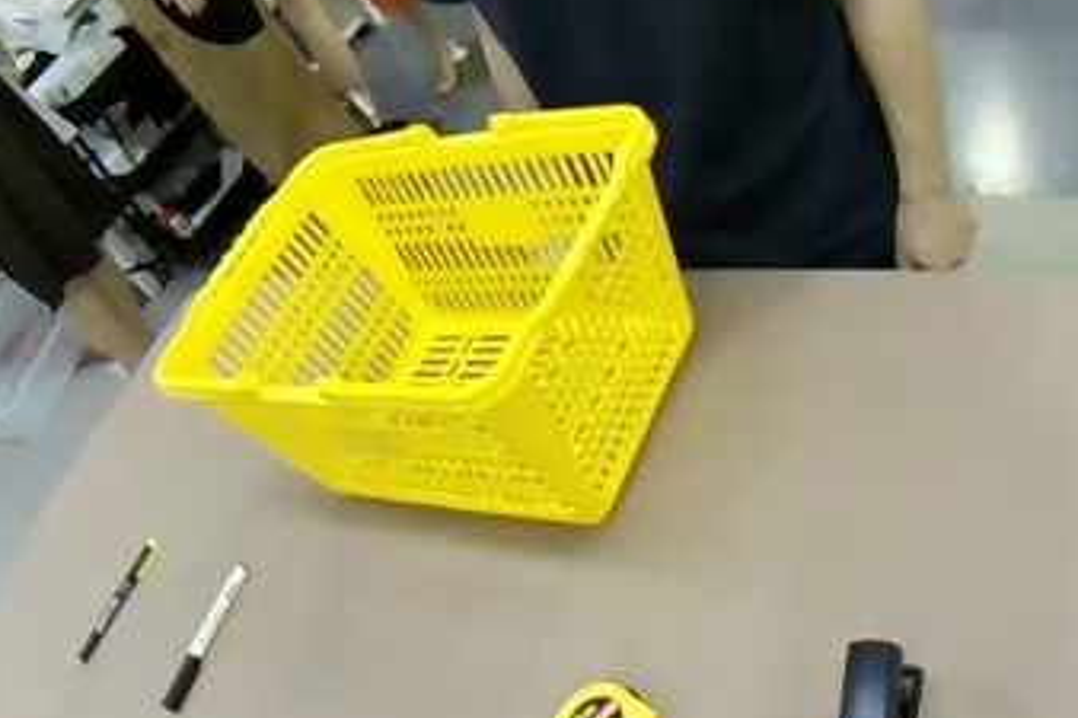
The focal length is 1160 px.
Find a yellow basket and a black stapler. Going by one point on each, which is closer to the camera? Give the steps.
Yellow basket: at (448, 323), depth: about 100.2 cm
Black stapler: at (881, 690), depth: about 58.7 cm
Depths: 58.7 < 100.2
Answer: black stapler
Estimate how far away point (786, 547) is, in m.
0.727
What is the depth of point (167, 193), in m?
3.221
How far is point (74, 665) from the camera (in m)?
0.964
